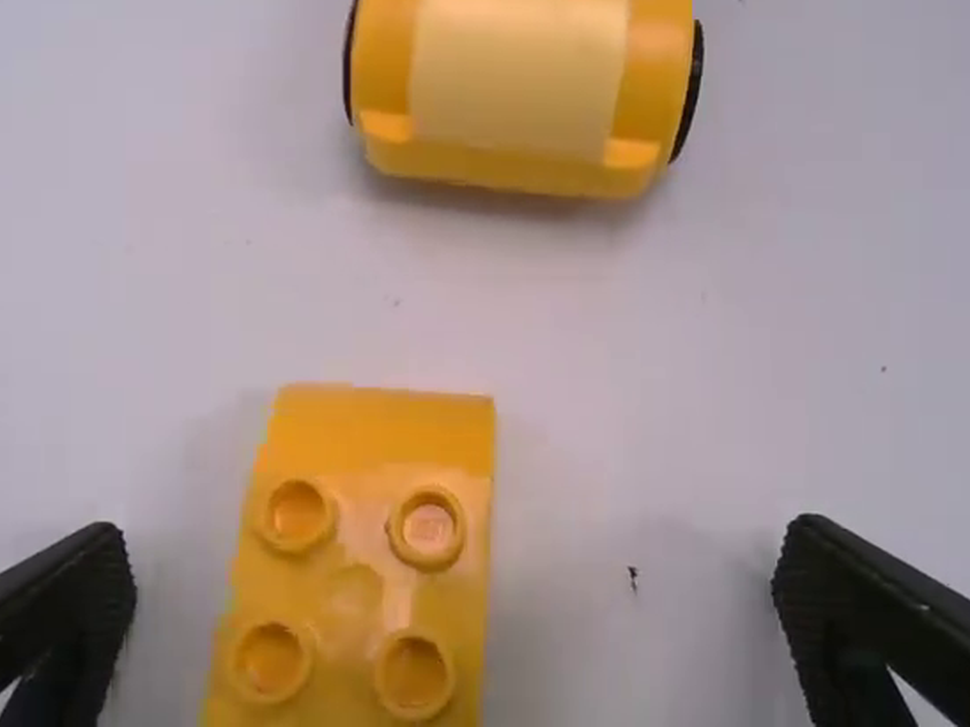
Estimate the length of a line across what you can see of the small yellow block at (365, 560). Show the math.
Physical size ~ 3.0 cm
Opposite edges: (236, 553), (489, 567)
Size in the image = sqrt((489 - 236)**2 + (567 - 553)**2) = 253 px
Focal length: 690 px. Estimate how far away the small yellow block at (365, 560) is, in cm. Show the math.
Depth = focal length * physical size / size in the image = 690 * 3.0 / 253 = 8.2 cm
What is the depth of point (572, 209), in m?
0.132
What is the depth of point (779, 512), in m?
0.107
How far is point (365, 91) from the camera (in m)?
0.115
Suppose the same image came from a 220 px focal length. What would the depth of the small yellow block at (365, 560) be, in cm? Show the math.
Depth = focal length * physical size / size in the image = 220 * 3.0 / 253 = 2.6 cm
